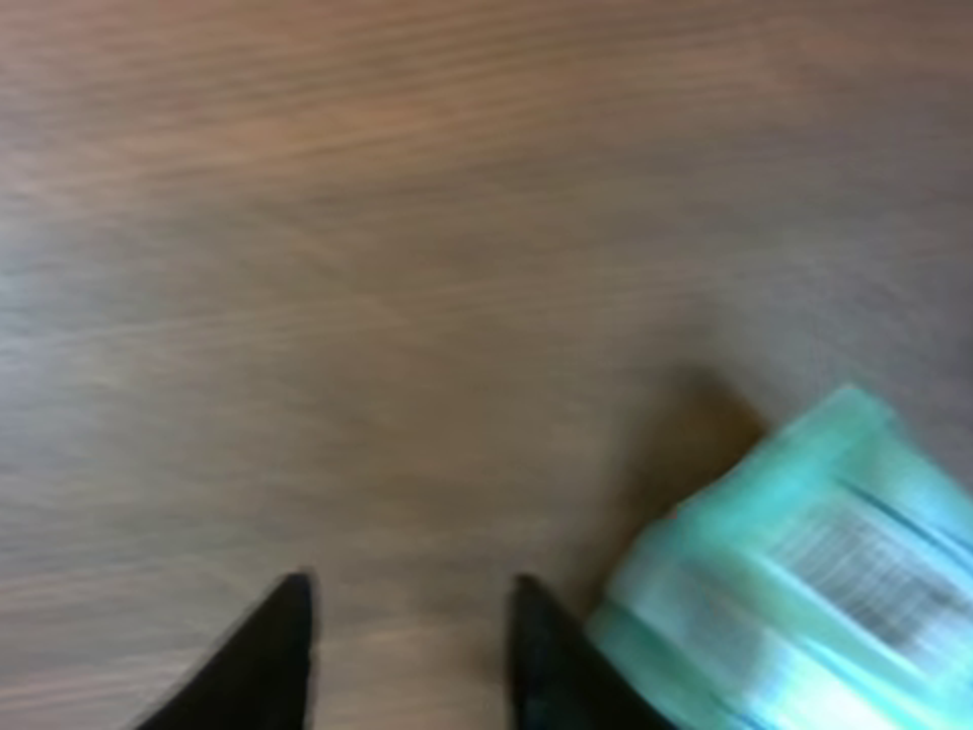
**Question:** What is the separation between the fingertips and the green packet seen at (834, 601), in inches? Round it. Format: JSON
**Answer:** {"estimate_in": 3}

